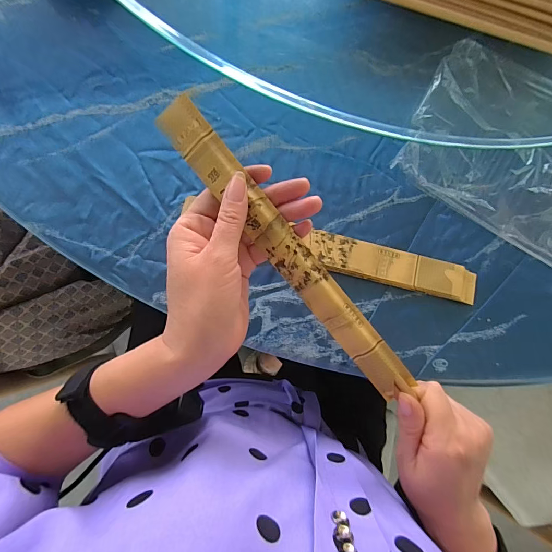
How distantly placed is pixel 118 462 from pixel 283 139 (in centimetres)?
34.4

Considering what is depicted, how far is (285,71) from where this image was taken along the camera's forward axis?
0.342m

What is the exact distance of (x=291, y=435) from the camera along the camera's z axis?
32.3cm

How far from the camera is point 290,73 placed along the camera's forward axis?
34.2 centimetres

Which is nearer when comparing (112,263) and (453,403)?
(453,403)

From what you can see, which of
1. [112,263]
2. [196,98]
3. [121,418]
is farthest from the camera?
[196,98]

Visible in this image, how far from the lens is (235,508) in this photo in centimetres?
20.1

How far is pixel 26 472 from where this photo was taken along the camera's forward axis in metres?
0.248

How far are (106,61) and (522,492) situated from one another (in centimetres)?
88.6

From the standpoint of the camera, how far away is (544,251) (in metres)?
0.341

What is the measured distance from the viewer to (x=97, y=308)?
1.842ft

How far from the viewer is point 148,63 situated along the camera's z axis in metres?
0.329

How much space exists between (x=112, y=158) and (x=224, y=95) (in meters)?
0.123

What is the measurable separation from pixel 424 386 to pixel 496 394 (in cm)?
50.4

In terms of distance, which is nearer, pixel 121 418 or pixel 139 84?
pixel 121 418

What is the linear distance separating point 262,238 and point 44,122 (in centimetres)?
23.8

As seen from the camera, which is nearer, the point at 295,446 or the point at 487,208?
the point at 295,446

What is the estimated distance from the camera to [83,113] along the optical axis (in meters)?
0.316

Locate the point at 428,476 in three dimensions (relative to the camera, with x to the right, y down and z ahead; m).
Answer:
(0.109, 0.144, 0.247)

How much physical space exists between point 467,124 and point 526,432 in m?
0.585

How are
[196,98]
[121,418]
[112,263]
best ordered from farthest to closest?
[196,98] → [112,263] → [121,418]

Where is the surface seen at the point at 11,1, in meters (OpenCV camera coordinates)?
(-0.251, -0.260, 0.326)

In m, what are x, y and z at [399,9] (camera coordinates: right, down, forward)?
(0.122, -0.265, 0.342)
